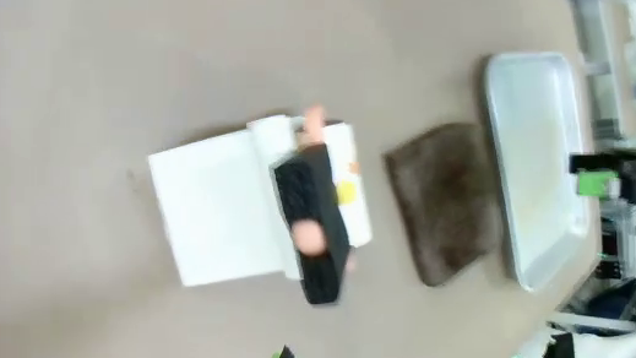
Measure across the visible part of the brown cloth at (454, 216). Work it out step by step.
Real size ≈ 16.6 cm
Edges: (429, 132), (468, 263)
Apparent size = √((468 − 429)² + (263 − 132)²) = 137 px
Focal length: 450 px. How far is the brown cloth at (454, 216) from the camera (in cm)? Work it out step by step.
Depth = focal length × real size ÷ apparent size = 450 × 16.6 ÷ 137 = 54.5 cm
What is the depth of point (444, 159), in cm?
51.6
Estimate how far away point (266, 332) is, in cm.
37.0
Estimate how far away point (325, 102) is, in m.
0.41
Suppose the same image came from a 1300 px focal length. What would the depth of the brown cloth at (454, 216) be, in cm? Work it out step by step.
Depth = focal length × real size ÷ apparent size = 1300 × 16.6 ÷ 137 = 157.5 cm
